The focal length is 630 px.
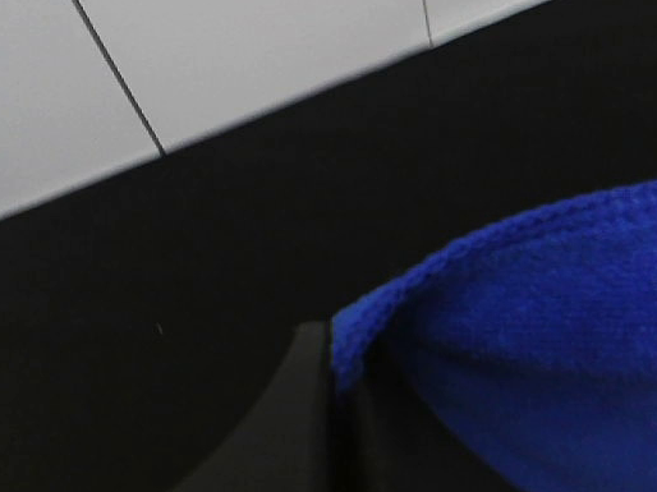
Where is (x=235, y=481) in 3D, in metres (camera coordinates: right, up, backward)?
(-0.010, -0.025, -0.071)

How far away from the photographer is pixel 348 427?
97 mm

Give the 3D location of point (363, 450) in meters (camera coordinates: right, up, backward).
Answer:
(0.004, -0.025, -0.079)

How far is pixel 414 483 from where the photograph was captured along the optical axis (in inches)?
2.76

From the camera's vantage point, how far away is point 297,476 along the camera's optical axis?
71mm

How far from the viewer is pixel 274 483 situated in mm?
70

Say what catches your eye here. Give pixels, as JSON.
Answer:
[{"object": "towel", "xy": [568, 346]}, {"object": "white tiled wall", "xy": [182, 26]}]

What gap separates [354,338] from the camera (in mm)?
106

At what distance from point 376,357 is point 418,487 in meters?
0.034

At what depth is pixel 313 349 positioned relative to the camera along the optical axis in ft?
0.343

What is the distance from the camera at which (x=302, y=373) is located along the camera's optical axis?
3.79 inches

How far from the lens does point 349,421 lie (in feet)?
0.314
